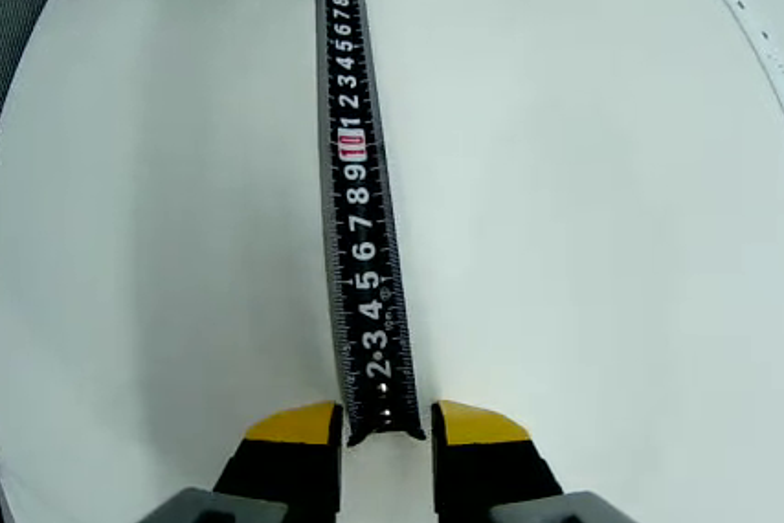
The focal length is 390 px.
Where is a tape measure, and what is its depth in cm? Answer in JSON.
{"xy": [368, 296], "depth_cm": 12.4}
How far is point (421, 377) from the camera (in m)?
0.13
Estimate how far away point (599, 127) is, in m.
0.16
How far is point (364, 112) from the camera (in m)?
0.15
